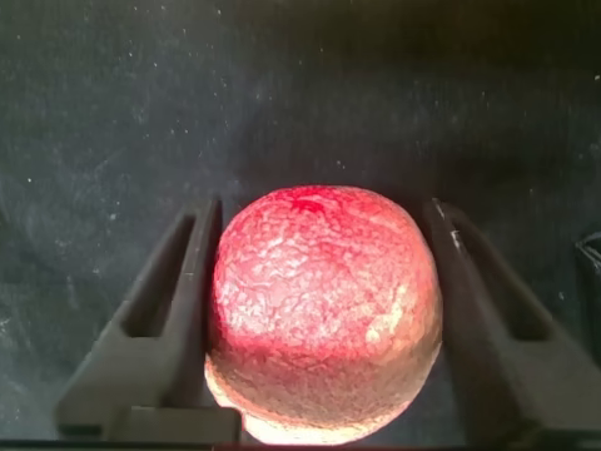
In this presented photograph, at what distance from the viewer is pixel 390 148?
127 millimetres

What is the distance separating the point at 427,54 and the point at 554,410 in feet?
0.298

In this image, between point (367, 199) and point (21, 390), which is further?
point (21, 390)

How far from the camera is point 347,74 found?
116 millimetres

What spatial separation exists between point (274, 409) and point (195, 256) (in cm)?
4.1

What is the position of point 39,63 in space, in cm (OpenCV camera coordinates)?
(-7.4, -4.6, 11.3)

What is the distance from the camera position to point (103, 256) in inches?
5.63

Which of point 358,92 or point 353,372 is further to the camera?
point 358,92

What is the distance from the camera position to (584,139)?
0.413ft

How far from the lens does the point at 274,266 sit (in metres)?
0.096

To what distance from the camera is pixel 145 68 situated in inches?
4.51

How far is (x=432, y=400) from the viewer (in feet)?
0.589

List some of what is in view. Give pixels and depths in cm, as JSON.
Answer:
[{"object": "red apple-like fruit", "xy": [324, 313], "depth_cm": 9.0}]

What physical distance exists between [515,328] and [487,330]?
0.034 feet

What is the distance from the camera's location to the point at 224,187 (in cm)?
13.2

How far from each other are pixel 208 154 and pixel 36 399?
143 mm

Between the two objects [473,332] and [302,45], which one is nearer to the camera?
[473,332]

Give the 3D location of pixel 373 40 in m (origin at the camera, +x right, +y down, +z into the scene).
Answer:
(0.020, -0.051, 0.112)
